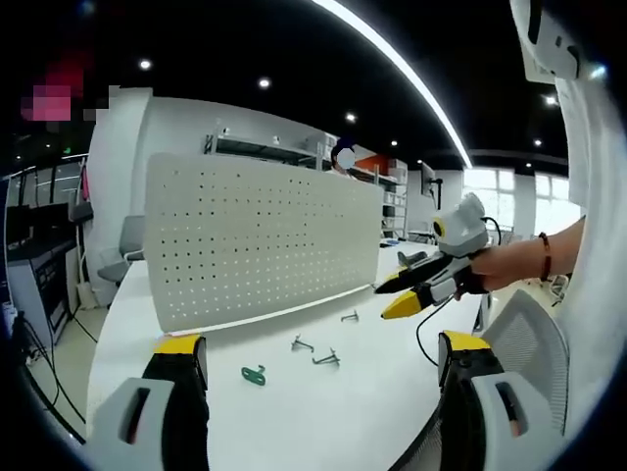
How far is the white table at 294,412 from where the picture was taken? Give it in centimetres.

21.4

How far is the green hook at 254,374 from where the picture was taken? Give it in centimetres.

26.4

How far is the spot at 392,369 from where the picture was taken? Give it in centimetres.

30.7

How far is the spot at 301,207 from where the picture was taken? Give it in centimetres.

50.7

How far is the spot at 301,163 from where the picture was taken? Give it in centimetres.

327.2

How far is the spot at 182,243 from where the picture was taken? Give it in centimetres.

33.7

